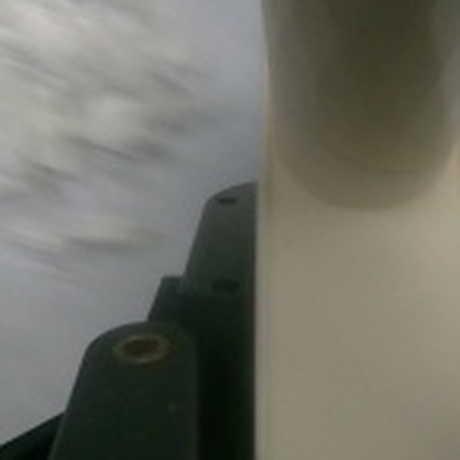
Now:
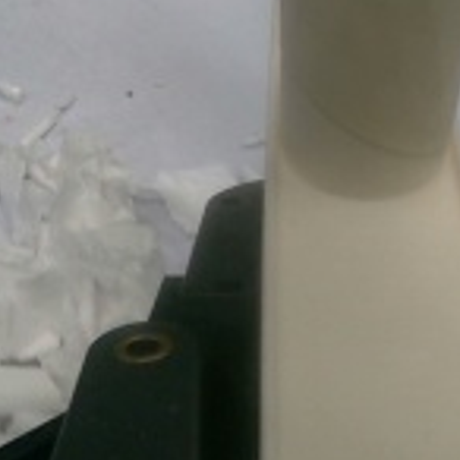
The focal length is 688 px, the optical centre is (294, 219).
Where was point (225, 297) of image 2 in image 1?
on the gripper
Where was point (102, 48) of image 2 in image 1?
out of view
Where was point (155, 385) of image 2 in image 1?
on the gripper
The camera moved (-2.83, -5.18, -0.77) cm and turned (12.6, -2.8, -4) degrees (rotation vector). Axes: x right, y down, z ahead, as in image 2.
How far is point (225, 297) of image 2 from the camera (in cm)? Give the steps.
In image 1: it moves with the camera, so can't triangulate
Depth by eye ~ 8.2 cm
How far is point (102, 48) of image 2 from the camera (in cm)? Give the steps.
In image 1: out of view, so can't triangulate
Depth by eye ~ 27.0 cm
